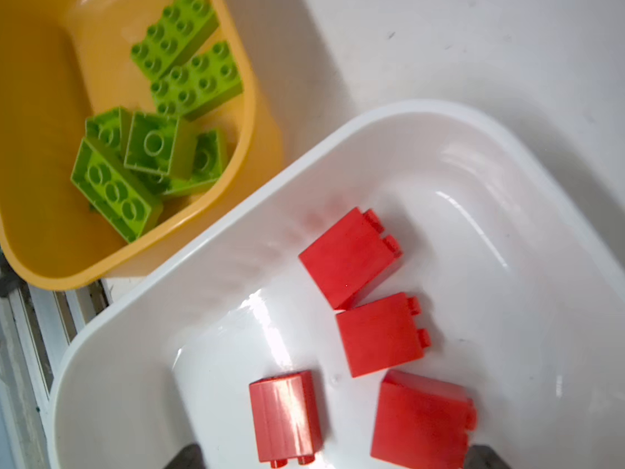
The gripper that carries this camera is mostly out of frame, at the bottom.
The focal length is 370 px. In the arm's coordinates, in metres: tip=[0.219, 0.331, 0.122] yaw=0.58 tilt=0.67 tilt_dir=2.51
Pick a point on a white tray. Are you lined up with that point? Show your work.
White tray: pixel (426, 110)
Spot straight below the gripper: (375, 392)
Offset right in the picture ~ 0.028 m
Offset up in the picture ~ 0.110 m
Picture right, in the arm's axes = (cos(yaw), sin(yaw)) = (cos(0.58), sin(0.58)) = (0.836, 0.548)
Picture up, in the arm's axes = (-sin(yaw), cos(yaw)) = (-0.548, 0.836)
Move = offset right * picture right + offset up * picture up = 0.028 * (0.836, 0.548) + 0.110 * (-0.548, 0.836) = (-0.037, 0.107) m
New position = tip + move = (0.219, 0.331) + (-0.037, 0.107) = (0.182, 0.438) m
Length of the move = sqrt((-0.037)**2 + 0.107**2) = 0.113 m
Lined up (within 0.02 m)? 0.113 >= 0.02, so no
